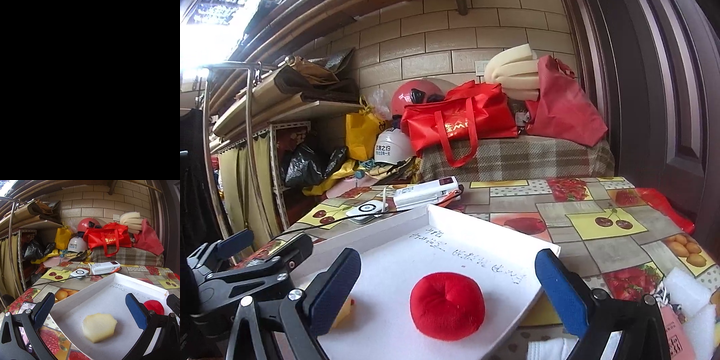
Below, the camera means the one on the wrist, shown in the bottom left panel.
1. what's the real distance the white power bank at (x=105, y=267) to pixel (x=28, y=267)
Best guess: 90 cm.
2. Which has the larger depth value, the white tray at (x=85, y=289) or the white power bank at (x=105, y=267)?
My answer is the white power bank.
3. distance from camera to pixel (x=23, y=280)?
74 cm.
